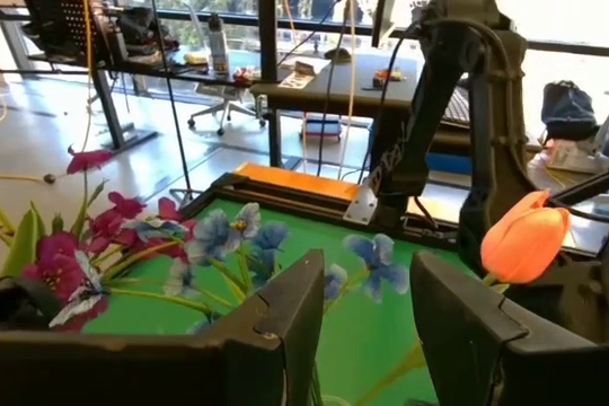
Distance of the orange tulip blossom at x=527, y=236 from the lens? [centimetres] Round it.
approx. 17 centimetres
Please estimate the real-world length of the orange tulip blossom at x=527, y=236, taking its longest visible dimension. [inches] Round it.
approx. 2 inches
